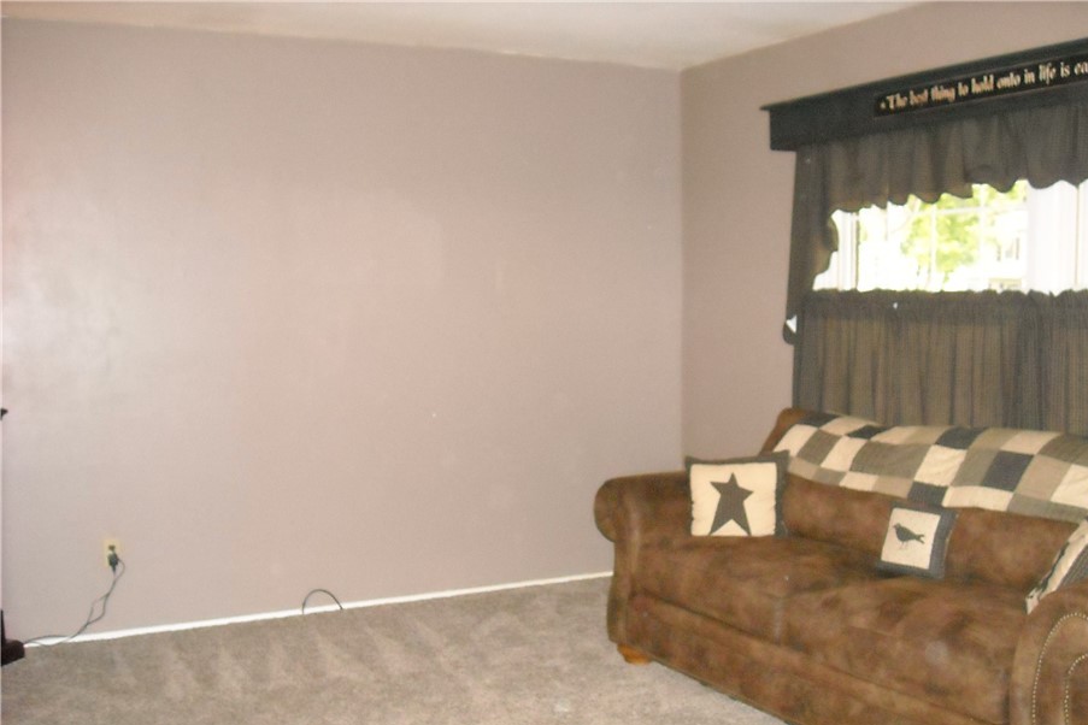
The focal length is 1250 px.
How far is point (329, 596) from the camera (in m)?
5.475
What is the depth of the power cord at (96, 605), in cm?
501.1
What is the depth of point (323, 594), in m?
5.475
